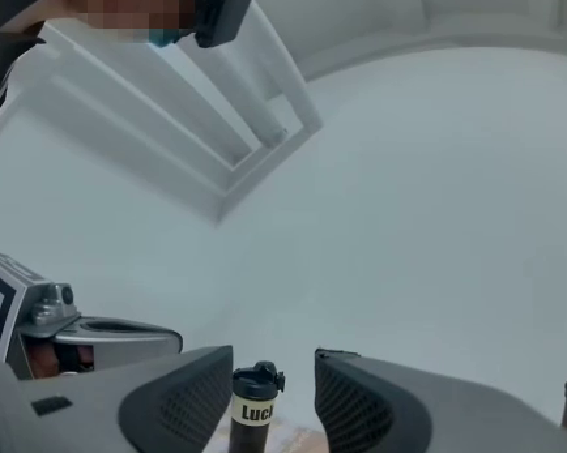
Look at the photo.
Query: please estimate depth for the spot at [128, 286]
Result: 21 inches
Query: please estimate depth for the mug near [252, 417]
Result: 9 inches
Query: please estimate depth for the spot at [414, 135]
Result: 23 inches
